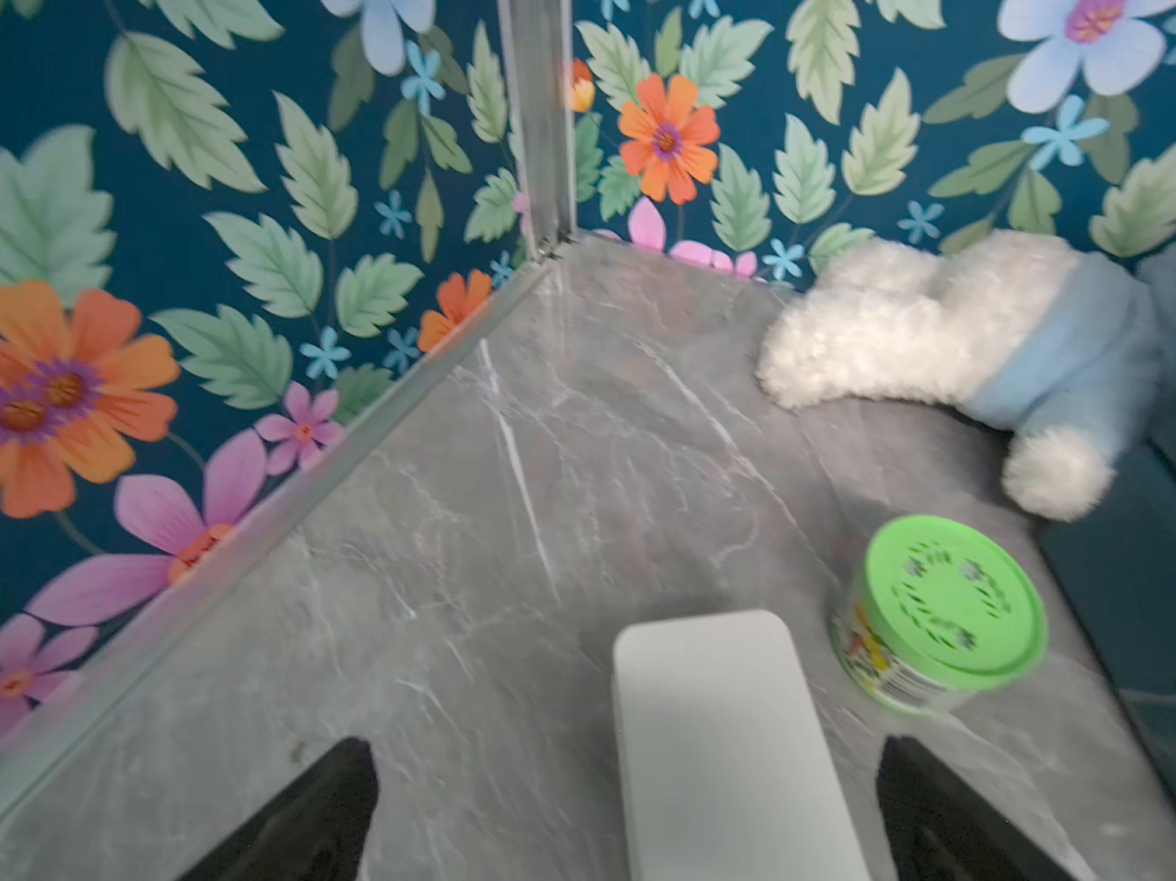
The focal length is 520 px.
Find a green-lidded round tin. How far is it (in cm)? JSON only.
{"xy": [938, 623], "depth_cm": 20.4}
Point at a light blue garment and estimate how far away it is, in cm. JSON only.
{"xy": [1130, 341], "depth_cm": 25.3}
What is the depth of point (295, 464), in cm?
34.0
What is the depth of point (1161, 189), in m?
0.330
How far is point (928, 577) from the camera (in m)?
0.216
